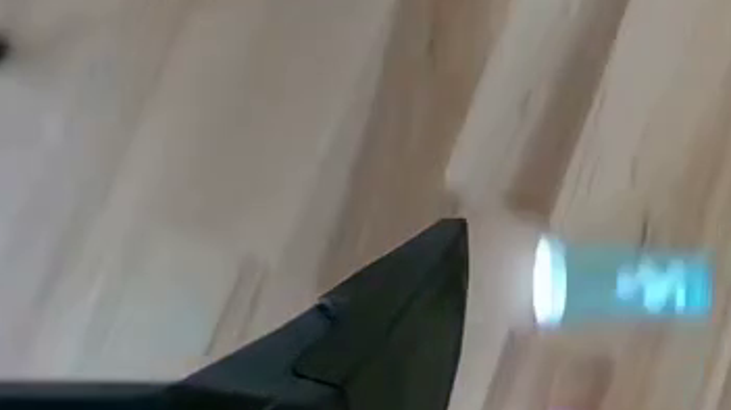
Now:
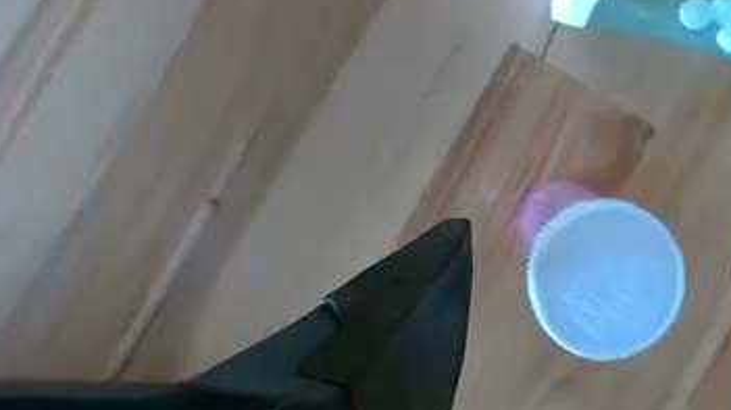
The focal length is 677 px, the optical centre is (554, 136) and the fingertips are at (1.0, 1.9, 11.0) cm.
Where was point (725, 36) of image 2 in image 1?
[649, 301]
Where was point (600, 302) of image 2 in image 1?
out of view
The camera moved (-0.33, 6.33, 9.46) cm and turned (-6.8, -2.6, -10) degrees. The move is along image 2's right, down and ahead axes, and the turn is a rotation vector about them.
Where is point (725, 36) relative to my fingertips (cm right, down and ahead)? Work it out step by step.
Match in image 1: (649, 301)
Lens distortion: small
Corrected for the turn = (649, 301) rotated by (6.8, 2.6, 10) degrees = (655, 235)
Parallax in y = 235 - 36 = 199 px
Pixels from centre = 235 - 136 = 99 px
Depth = (focal length * move down - pixels from centre * move ahead) / parallax = (677 * 6.33 - 99 * 9.46) / 199 = (4285.41 - 936.54) / 199 = 3348.87 / 199 = 16.8 cm
Right of the camera = (x - centre x) * depth / focal length = (725 - 554) * 16.8 / 677 = 4.2 cm
Down from the camera = (y - centre y) * depth / focal length = (36 - 136) * 16.8 / 677 = -2.5 cm
From the fingertips = (right, down, depth) - fingertips = (4.2, -2.5, 16.8) - (1.0, 1.9, 11.0) = (3.2, -4.4, 5.8) cm
Is that point where the fingertips would close? no
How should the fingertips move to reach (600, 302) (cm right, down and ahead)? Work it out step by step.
Match in image 1: out of view, so can't triangulate
Depth: about 12.0 cm
Right of the camera = (x - centre x) * depth / focal length = (600 - 554) * 12.0 / 677 = 0.8 cm
Down from the camera = (y - centre y) * depth / focal length = (302 - 136) * 12.0 / 677 = 2.9 cm
From the fingertips = (right, down, depth) - fingertips = (0.8, 2.9, 12.0) - (1.0, 1.9, 11.0) = (-0.2, 1.0, 1.0) cm
Is that point where the fingertips would close? maybe
